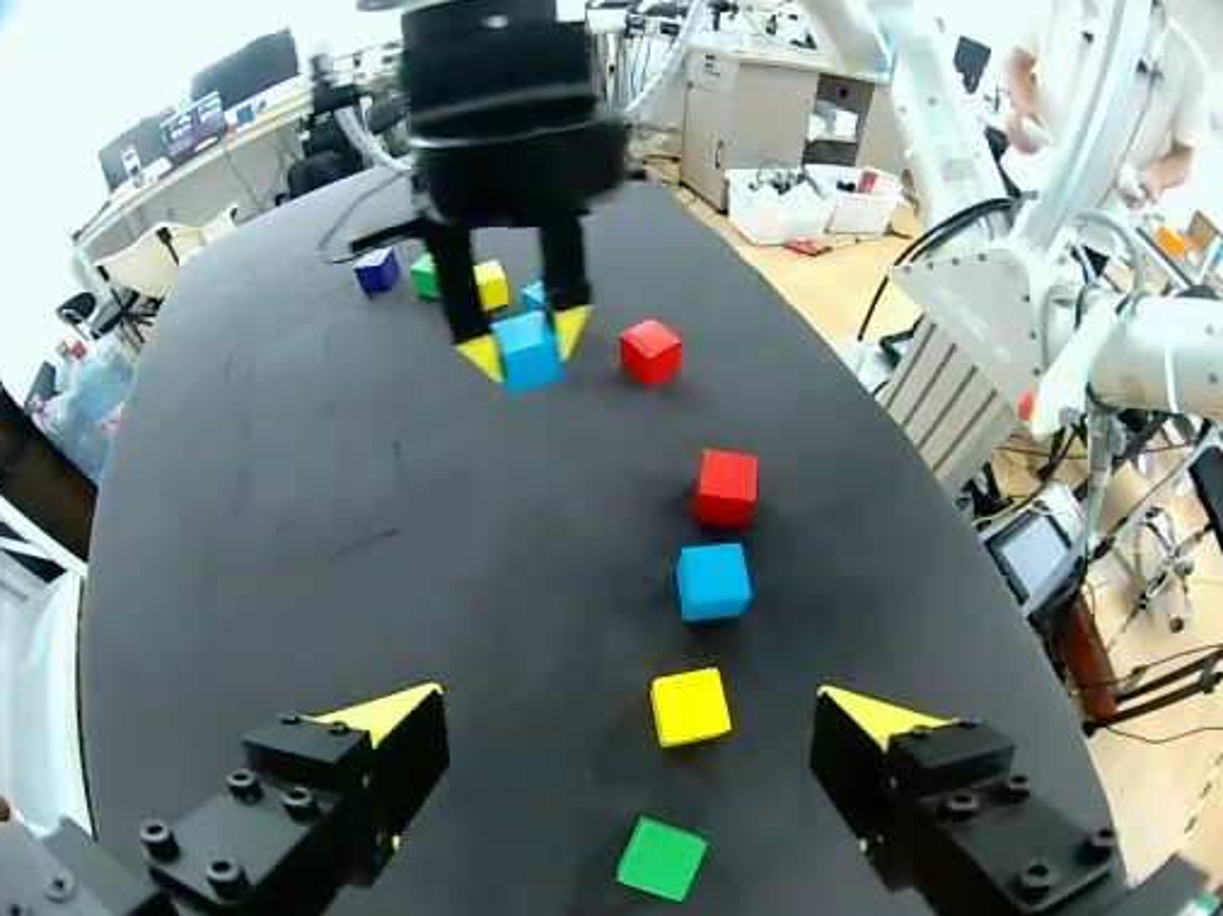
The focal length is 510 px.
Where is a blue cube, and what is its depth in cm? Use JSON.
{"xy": [714, 576], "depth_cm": 24.4}
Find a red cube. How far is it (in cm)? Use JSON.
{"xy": [648, 346], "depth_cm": 32.3}
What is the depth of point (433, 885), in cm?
18.8
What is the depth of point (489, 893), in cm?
18.9
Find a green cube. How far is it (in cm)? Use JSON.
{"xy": [661, 859], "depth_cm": 17.9}
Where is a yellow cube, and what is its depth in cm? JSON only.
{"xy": [687, 702], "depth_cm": 21.4}
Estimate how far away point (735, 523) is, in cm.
28.8
